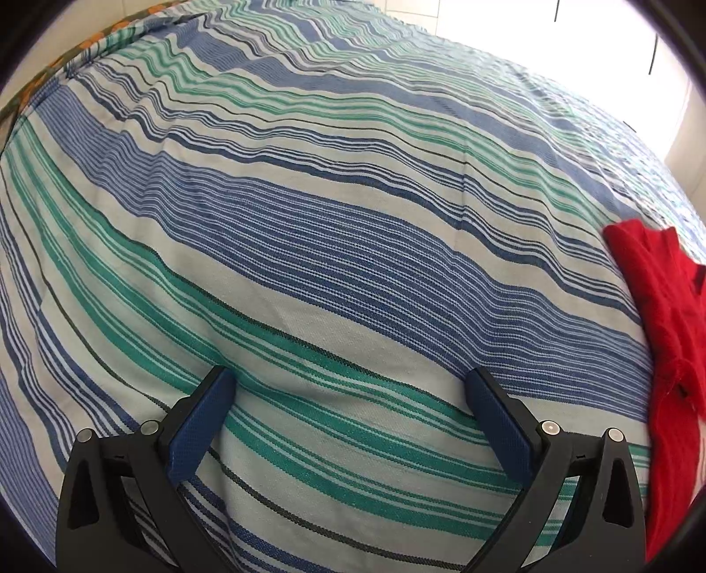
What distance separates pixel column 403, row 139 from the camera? 15.7 cm
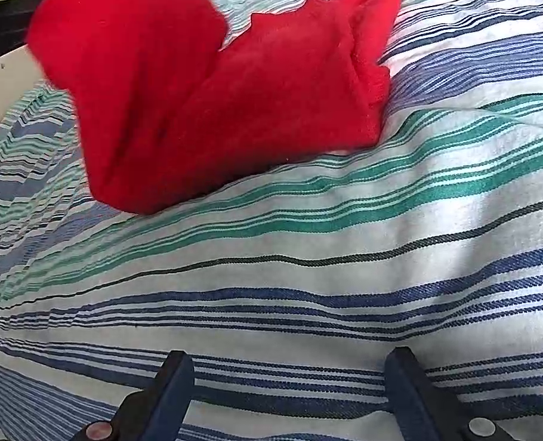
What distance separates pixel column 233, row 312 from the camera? 14.1 cm
